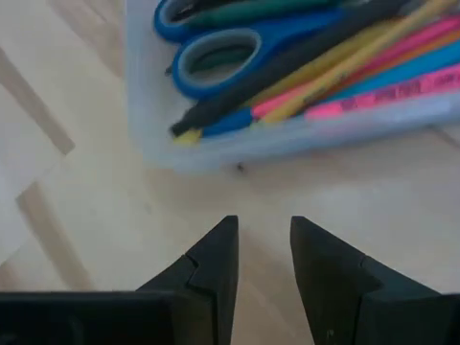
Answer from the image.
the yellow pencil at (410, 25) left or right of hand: Right.
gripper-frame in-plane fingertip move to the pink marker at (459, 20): 9.2 cm to the right / 7.2 cm up.
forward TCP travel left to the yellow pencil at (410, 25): 5.9 cm.
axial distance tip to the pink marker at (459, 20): 6.2 cm.
